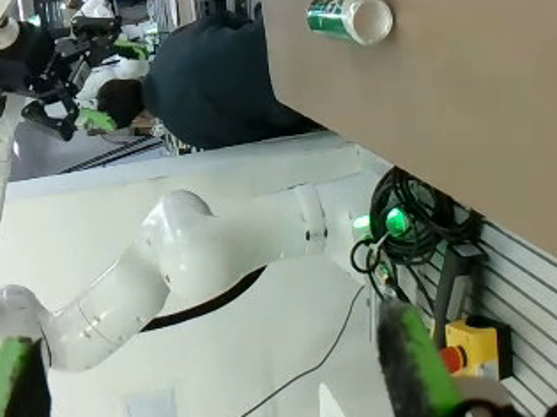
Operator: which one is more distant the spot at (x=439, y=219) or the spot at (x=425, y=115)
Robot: spot at (x=439, y=219)
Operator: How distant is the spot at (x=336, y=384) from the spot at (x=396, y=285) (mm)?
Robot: 391
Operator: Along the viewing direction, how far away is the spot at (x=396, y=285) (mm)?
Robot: 999
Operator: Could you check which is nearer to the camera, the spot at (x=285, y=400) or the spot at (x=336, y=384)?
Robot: spot at (x=336, y=384)
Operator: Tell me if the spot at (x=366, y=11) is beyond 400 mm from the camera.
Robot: yes
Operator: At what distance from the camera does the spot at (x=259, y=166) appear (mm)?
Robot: 2013
